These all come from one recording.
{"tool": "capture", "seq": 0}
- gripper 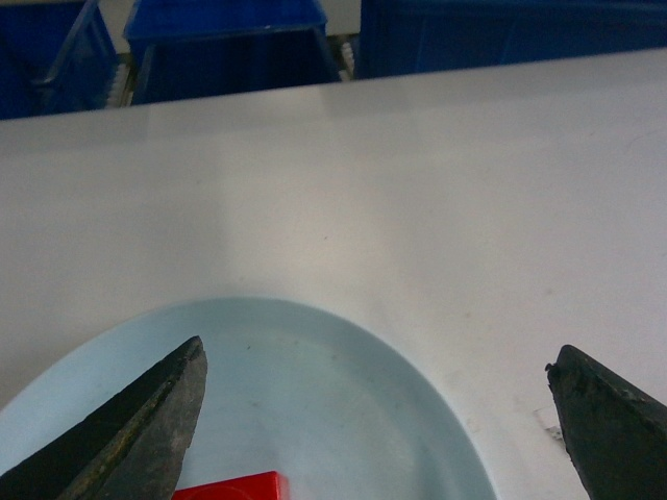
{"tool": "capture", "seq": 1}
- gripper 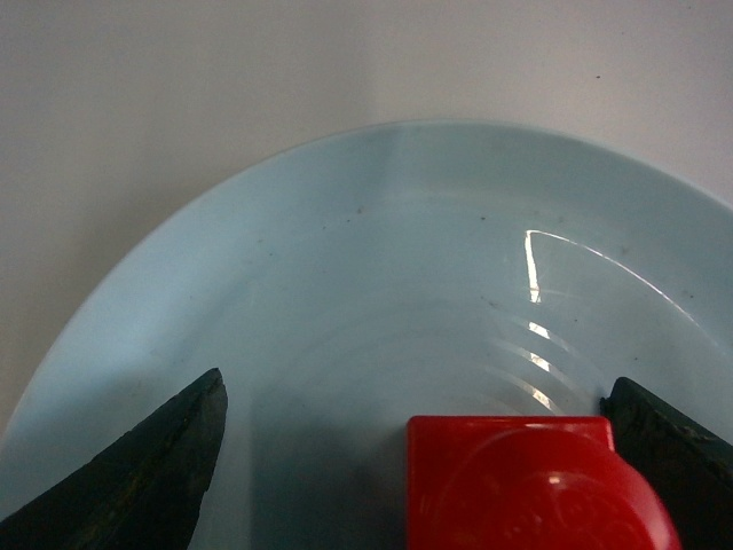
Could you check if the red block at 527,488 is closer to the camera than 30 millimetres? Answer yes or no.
No
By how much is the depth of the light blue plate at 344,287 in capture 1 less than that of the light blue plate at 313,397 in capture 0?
47 millimetres
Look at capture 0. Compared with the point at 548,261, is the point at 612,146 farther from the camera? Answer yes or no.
Yes
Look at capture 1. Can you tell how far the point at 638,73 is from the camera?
142 millimetres
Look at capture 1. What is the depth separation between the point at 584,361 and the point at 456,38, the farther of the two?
44 millimetres
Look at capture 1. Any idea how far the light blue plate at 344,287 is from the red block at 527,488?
66 millimetres
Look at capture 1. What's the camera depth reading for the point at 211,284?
115 millimetres
